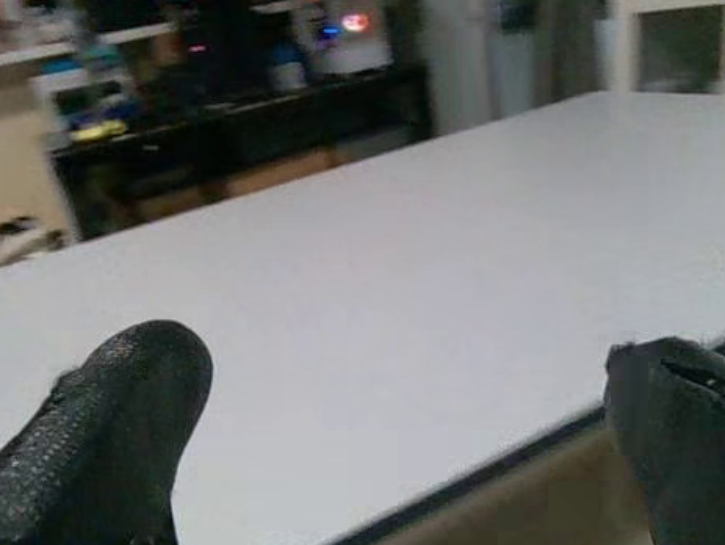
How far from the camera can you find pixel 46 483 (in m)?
0.061

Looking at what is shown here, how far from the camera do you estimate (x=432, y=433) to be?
340 mm

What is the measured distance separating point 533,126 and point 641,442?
0.915 meters

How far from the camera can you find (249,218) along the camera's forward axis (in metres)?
0.836

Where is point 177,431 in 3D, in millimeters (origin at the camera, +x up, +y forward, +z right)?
(-23, 91, -27)

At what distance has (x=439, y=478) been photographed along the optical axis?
307mm

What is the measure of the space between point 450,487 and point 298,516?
0.244 ft

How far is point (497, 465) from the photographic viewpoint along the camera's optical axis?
31.5 cm

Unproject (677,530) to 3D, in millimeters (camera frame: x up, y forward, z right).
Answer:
(-33, 81, 41)

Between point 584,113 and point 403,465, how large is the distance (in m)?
0.778

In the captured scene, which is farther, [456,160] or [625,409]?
[456,160]

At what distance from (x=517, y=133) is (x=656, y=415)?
2.927 ft

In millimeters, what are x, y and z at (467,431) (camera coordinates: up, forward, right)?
(-85, 336, 56)

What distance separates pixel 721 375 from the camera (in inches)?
3.08

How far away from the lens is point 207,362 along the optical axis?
102 mm

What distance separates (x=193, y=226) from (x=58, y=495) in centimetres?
81.7

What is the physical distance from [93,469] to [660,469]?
7.2 centimetres

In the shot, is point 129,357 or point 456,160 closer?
point 129,357

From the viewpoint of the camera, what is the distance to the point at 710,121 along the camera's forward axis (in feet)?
2.831

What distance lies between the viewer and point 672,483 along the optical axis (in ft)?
0.271
